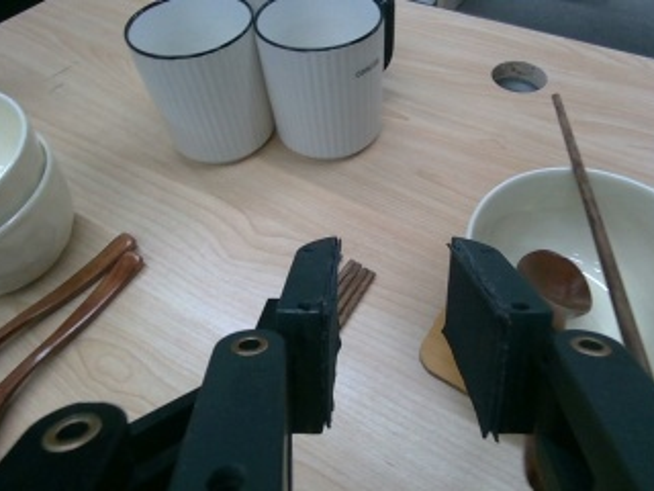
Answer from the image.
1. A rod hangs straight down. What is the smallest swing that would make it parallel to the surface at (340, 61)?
2 degrees
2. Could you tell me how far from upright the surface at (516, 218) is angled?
19 degrees
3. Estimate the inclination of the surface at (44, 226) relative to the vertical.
17 degrees
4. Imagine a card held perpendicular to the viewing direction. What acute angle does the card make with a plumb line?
53 degrees
